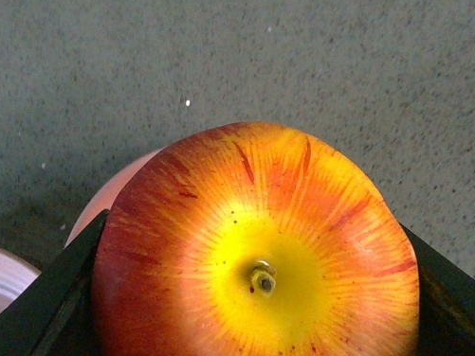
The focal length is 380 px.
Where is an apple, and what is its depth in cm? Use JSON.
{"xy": [250, 243], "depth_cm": 7.0}
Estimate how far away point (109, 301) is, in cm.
6.7
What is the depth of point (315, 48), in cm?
28.1
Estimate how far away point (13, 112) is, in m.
0.26
